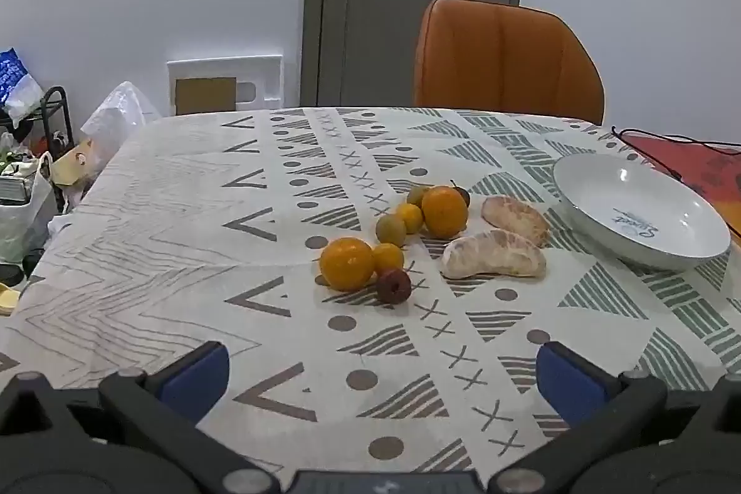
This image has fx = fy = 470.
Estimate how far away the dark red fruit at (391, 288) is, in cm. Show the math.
Real size ≈ 2.6 cm
Edges: (376, 295), (410, 280)
Size in pixels = sqrt((410 - 376)^2 + (295 - 280)^2) = 37 px
Distance = focal length * real size / size in pixels = 470 * 2.6 / 37 = 33.0 cm
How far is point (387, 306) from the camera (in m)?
0.319
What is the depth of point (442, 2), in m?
0.858
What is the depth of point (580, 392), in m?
0.109
